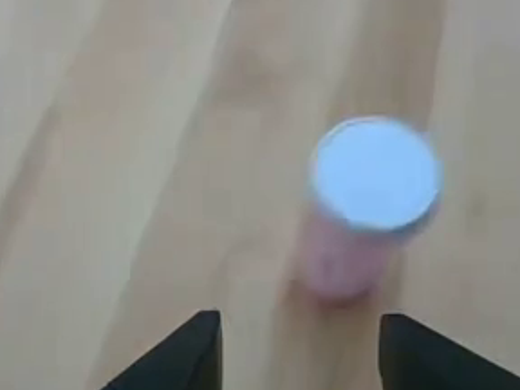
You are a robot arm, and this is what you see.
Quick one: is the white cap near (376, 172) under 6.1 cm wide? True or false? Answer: true
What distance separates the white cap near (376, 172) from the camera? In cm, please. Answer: 13 cm
